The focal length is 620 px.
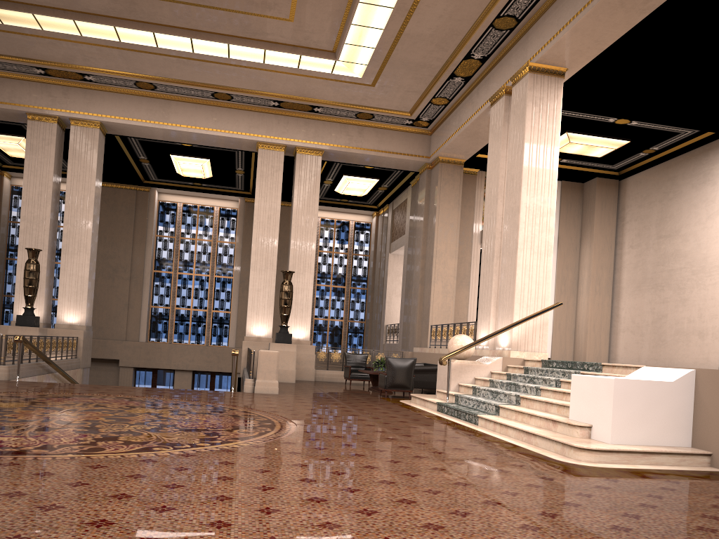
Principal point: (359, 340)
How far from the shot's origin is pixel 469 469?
515 cm

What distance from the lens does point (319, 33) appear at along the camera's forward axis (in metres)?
12.9

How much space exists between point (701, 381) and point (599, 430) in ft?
3.71

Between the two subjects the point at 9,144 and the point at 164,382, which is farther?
the point at 164,382

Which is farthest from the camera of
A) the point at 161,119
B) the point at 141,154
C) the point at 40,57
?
the point at 141,154

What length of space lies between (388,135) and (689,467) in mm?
13458

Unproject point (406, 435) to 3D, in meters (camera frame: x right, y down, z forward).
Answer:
(0.53, 1.07, 6.99)

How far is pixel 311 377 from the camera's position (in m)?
16.7

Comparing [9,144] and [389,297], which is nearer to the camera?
[9,144]

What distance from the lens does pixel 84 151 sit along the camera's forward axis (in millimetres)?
15900

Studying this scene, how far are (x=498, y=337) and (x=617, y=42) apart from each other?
541cm

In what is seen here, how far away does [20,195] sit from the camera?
881 inches

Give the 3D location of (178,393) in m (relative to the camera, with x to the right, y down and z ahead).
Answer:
(-3.04, 0.89, 10.41)

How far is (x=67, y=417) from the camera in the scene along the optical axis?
673 cm

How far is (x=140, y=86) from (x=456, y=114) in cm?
802

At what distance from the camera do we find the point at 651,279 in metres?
16.4

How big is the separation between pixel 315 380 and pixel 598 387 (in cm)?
1104

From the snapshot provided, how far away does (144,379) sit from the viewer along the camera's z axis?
22.7m

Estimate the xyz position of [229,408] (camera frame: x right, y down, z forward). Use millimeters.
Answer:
(-1815, 952, 8619)

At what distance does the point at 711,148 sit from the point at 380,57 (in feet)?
26.5

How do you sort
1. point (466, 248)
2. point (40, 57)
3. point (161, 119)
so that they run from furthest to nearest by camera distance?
point (466, 248), point (161, 119), point (40, 57)

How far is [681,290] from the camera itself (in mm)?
15235

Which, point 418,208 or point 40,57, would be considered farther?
point 418,208
